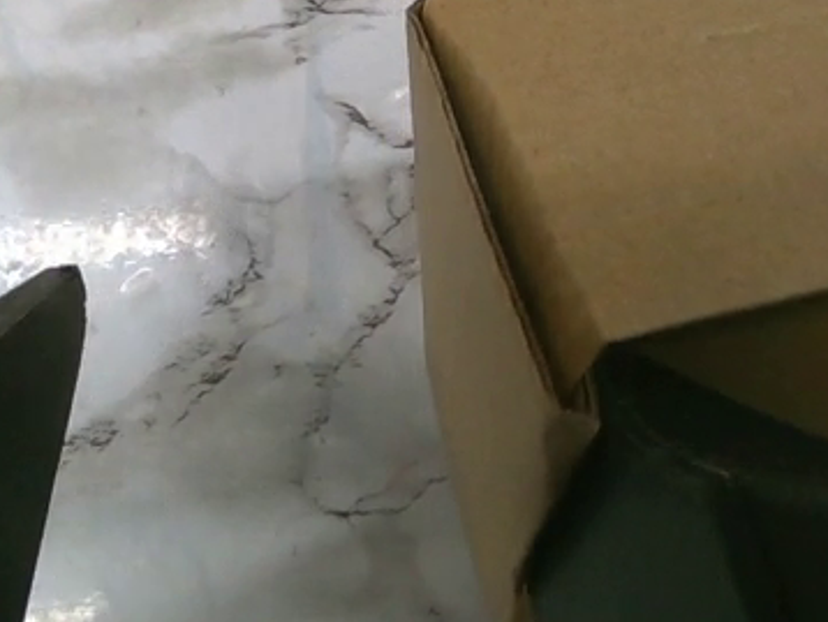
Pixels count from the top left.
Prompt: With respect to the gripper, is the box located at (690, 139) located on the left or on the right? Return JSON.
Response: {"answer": "right"}

